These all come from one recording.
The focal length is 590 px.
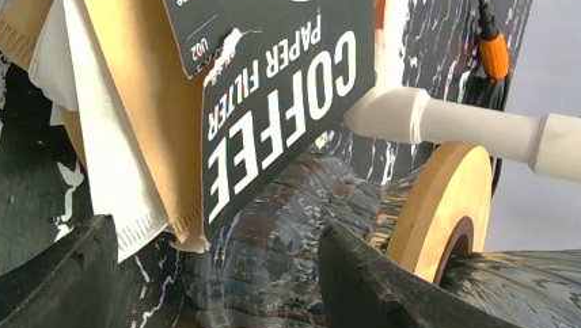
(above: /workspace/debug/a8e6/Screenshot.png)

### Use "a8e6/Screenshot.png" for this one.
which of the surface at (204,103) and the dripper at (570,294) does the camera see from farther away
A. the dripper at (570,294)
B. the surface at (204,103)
A.

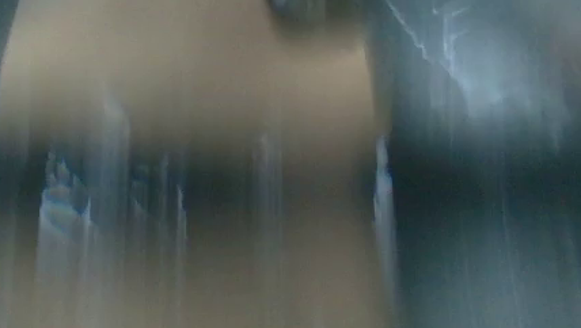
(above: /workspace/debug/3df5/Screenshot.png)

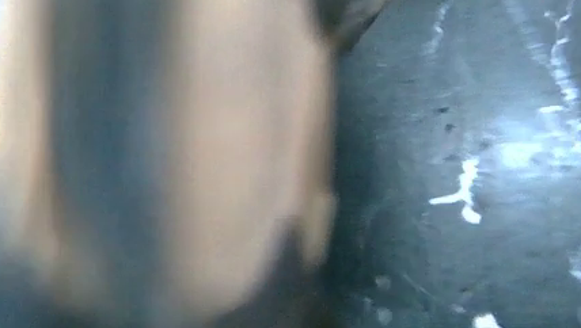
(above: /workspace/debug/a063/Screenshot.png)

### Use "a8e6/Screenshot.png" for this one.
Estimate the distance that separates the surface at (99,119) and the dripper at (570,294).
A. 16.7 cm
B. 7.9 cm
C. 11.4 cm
A.

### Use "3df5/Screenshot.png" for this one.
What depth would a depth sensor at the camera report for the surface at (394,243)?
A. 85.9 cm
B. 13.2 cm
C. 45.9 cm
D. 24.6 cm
B.

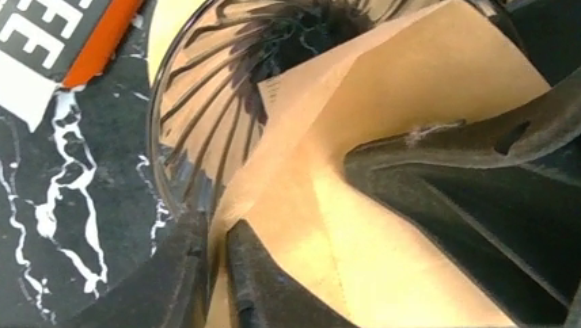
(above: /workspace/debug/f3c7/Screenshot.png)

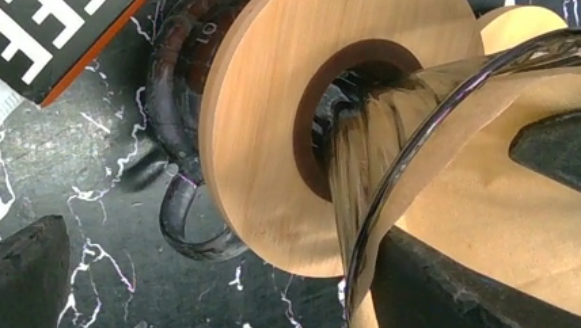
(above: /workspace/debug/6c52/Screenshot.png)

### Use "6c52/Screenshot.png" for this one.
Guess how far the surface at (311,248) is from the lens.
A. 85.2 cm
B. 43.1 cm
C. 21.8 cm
C.

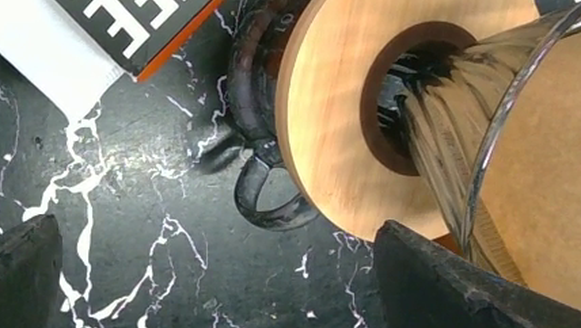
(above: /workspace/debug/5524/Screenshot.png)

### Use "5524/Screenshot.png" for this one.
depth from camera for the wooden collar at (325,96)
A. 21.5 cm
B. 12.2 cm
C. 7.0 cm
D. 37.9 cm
A.

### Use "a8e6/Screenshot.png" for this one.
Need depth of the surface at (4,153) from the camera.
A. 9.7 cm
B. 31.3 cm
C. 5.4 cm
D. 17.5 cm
D.

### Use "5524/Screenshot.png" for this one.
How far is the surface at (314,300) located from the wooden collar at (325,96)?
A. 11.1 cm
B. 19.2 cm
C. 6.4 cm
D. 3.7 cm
B.

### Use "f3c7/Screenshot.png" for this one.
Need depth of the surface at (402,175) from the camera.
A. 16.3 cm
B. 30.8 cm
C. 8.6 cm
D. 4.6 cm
A.

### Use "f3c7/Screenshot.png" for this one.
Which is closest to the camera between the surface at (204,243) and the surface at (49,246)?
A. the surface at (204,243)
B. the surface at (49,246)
A.

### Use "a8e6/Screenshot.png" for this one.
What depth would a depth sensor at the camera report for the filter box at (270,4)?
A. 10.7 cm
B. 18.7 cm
B.

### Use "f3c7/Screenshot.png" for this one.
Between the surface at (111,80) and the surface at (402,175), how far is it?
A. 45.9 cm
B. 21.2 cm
B.

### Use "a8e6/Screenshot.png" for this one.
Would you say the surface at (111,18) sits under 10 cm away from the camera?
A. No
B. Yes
A.

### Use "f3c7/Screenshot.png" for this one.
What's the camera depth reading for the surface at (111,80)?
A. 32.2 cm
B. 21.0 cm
A.

